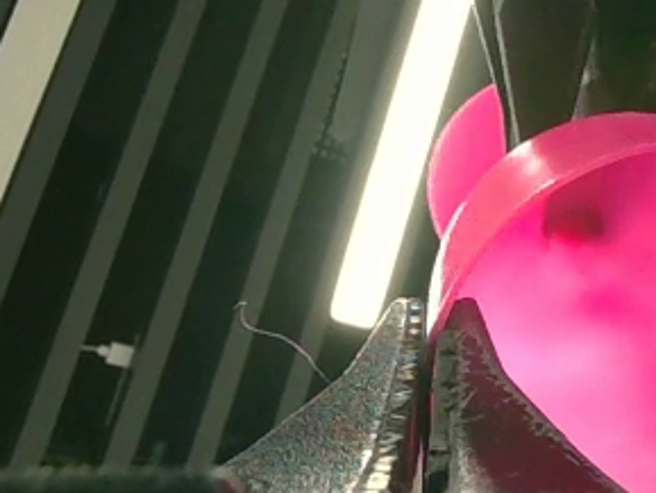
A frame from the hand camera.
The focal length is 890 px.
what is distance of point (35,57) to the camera I'd say 62.0 in.
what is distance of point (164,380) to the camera I'd say 69.7 in.
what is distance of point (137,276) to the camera I'd say 67.8 in.
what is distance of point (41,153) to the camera I'd say 62.7 in.
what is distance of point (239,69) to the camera I'd say 69.1 in.
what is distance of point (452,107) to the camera I'd say 78.2 in.
